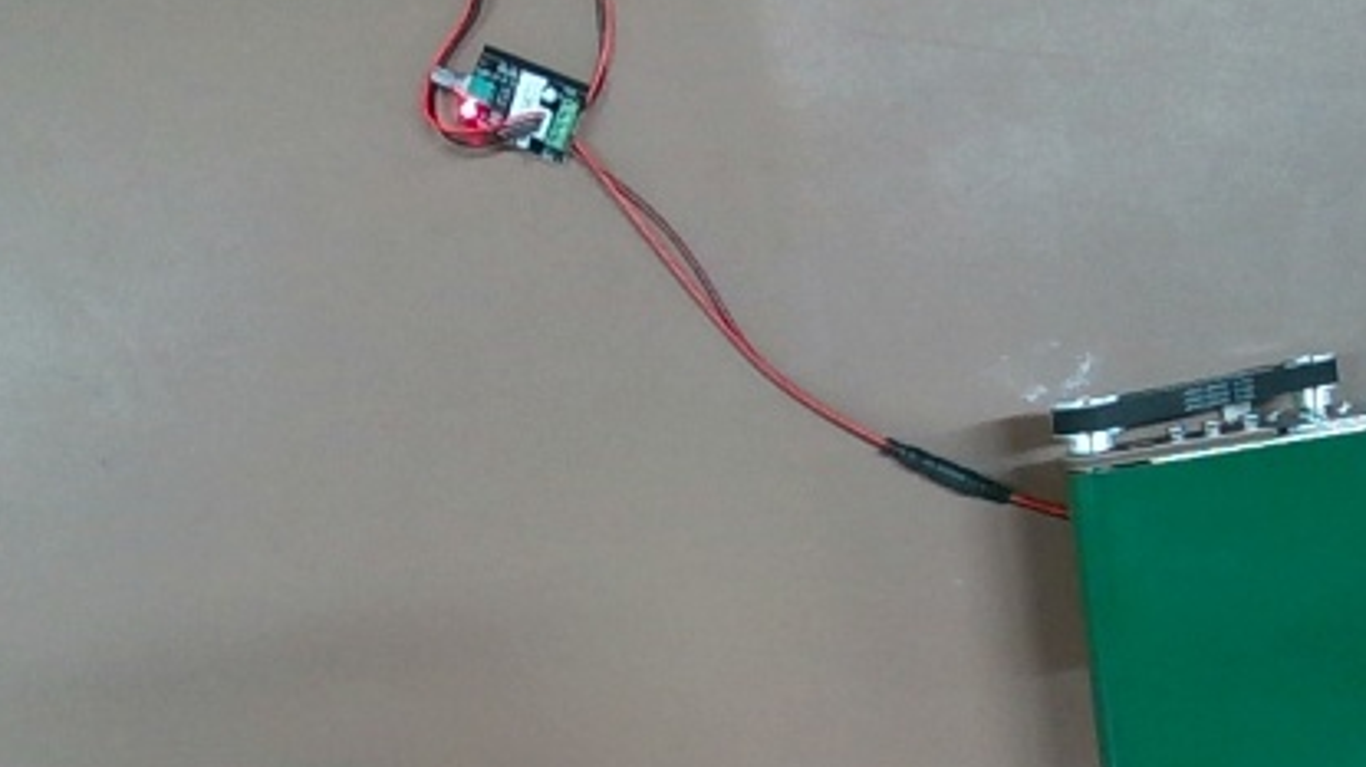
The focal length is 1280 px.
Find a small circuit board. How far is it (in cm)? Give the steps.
Pixel: (505, 90)
Edge pixels: (468, 80), (576, 127)
Span in the image = √((576 - 468)² + (127 - 80)²) = 118 px
Real span ≈ 5.1 cm
Depth = focal length · real span / span in the image = 1280 · 5.1 / 118 = 55.3 cm
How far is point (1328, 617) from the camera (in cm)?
50.1
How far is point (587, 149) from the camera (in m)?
0.556
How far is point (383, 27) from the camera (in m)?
0.552
